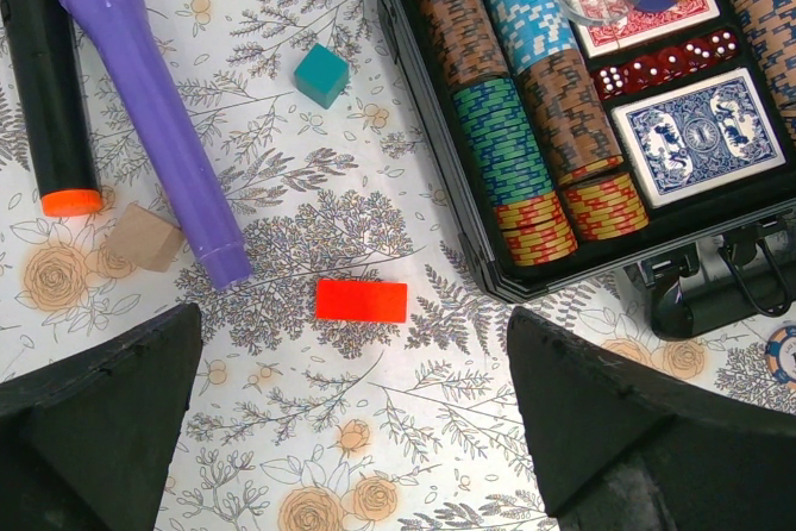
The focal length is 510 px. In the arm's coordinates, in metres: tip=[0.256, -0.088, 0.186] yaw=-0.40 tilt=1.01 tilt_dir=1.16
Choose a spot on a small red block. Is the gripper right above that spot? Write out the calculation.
Small red block: pixel (361, 300)
Going straight down, the gripper lands at: (346, 317)
Gap right in the image: about 0.009 m
Gap up in the image: about 0.010 m
Image right, in the arm's axes = (cos(yaw), sin(yaw)) = (cos(-0.40), sin(-0.40)) = (0.921, -0.389)
Image up, in the arm's axes = (-sin(yaw), cos(yaw)) = (0.389, 0.921)
Move = gap right * image right + gap up * image up = 0.009 * (0.921, -0.389) + 0.010 * (0.389, 0.921) = (0.012, 0.006) m
Target = tip + move = (0.256, -0.088) + (0.012, 0.006) = (0.268, -0.082) m
Length of the move = sqrt(0.012^2 + 0.006^2) = 0.013 m
Lined up (within 0.02 m)? 0.013 < 0.02, so yes
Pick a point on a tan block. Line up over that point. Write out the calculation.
Tan block: pixel (144, 236)
Going straight down, the gripper lands at: (346, 317)
Gap right in the image: about -0.117 m
Gap up in the image: about 0.046 m
Image right, in the arm's axes = (cos(yaw), sin(yaw)) = (cos(-0.40), sin(-0.40)) = (0.921, -0.389)
Image up, in the arm's axes = (-sin(yaw), cos(yaw)) = (0.389, 0.921)
Move = gap right * image right + gap up * image up = -0.117 * (0.921, -0.389) + 0.046 * (0.389, 0.921) = (-0.090, 0.088) m
Target = tip + move = (0.256, -0.088) + (-0.090, 0.088) = (0.166, 0.000) m
Length of the move = sqrt((-0.090)^2 + 0.088^2) = 0.126 m
Lined up to begin with (within 0.02 m)? 0.126 >= 0.02, so no
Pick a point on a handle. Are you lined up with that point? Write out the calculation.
Handle: pixel (729, 287)
Going straight down, the gripper lands at: (346, 317)
Gap right in the image: about 0.232 m
Gap up in the image: about 0.018 m
Image right, in the arm's axes = (cos(yaw), sin(yaw)) = (cos(-0.40), sin(-0.40)) = (0.921, -0.389)
Image up, in the arm's axes = (-sin(yaw), cos(yaw)) = (0.389, 0.921)
Move = gap right * image right + gap up * image up = 0.232 * (0.921, -0.389) + 0.018 * (0.389, 0.921) = (0.221, -0.074) m
Target = tip + move = (0.256, -0.088) + (0.221, -0.074) = (0.477, -0.162) m
Length of the move = sqrt(0.221^2 + (-0.074)^2) = 0.233 m
Lined up (within 0.02 m)? 0.233 >= 0.02, so no
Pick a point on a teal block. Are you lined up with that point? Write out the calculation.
Teal block: pixel (323, 75)
Going straight down, the gripper lands at: (346, 317)
Gap right in the image: about -0.015 m
Gap up in the image: about 0.147 m
Image right, in the arm's axes = (cos(yaw), sin(yaw)) = (cos(-0.40), sin(-0.40)) = (0.921, -0.389)
Image up, in the arm's axes = (-sin(yaw), cos(yaw)) = (0.389, 0.921)
Move = gap right * image right + gap up * image up = -0.015 * (0.921, -0.389) + 0.147 * (0.389, 0.921) = (0.043, 0.141) m
Target = tip + move = (0.256, -0.088) + (0.043, 0.141) = (0.299, 0.053) m
Length of the move = sqrt(0.043^2 + 0.141^2) = 0.147 m
Lined up (within 0.02 m)? 0.147 >= 0.02, so no
